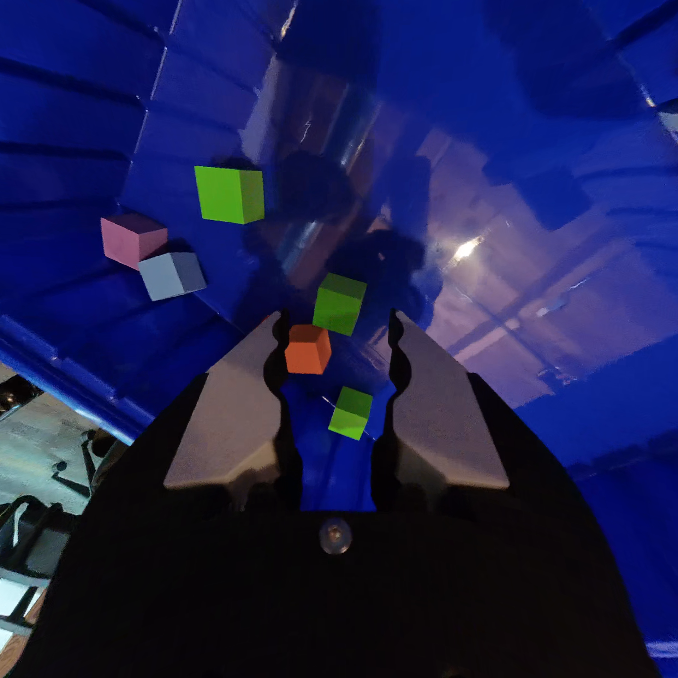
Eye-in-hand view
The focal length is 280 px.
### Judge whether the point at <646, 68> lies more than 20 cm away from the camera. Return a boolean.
False

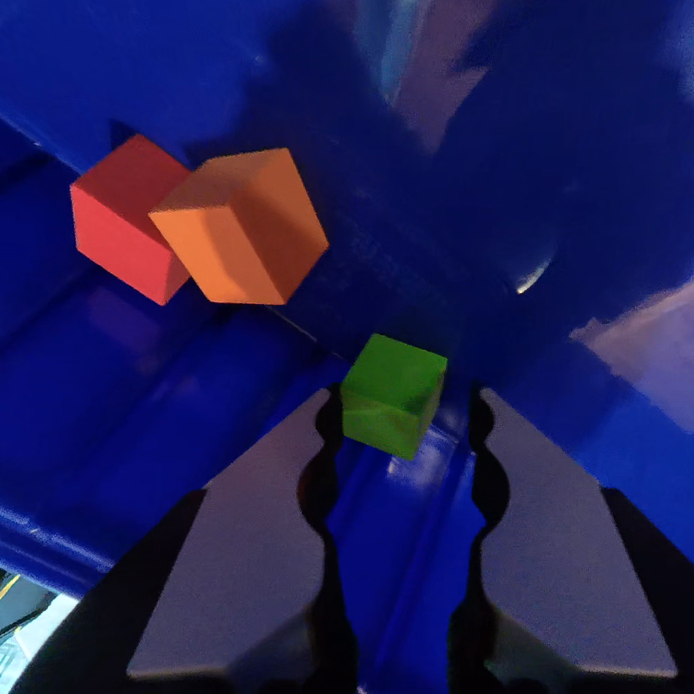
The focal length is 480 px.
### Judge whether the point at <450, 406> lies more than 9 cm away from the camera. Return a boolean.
True

